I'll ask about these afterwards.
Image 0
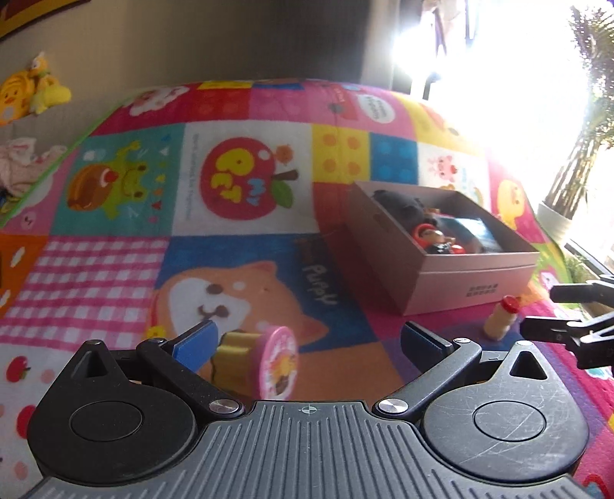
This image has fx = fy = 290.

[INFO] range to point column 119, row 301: 0.232 meters
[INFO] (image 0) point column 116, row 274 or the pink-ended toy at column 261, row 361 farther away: Point column 116, row 274
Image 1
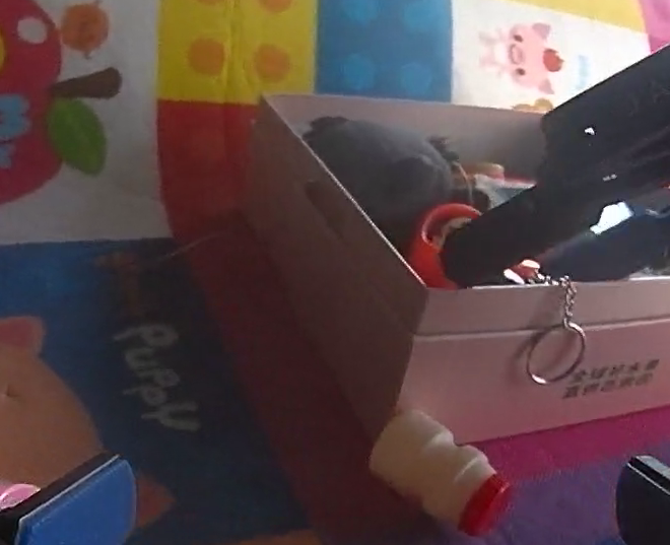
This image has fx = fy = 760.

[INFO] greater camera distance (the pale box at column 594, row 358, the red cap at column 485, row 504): The pale box
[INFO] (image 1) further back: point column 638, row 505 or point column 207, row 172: Point column 207, row 172
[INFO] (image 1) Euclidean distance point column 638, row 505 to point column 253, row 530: 0.135 meters
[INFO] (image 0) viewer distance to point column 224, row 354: 0.161 meters
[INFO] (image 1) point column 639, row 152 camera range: 0.169 meters
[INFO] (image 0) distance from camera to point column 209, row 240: 0.345 meters
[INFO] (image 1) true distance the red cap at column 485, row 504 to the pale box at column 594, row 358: 0.085 meters
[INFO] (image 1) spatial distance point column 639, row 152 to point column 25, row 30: 0.342 meters
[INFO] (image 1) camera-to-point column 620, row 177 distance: 0.180 meters
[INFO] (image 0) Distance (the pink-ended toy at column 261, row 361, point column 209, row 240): 0.232 meters
